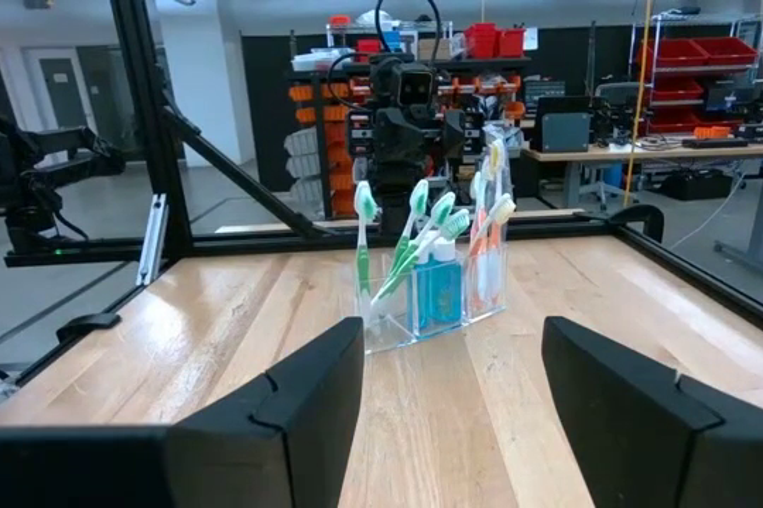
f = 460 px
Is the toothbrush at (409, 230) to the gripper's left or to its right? left
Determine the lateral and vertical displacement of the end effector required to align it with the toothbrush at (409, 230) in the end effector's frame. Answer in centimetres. left 1.1 cm, down 7.6 cm
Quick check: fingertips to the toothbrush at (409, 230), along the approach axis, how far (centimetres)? 32.7 cm
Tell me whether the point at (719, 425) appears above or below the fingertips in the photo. below
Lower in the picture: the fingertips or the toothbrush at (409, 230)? the fingertips
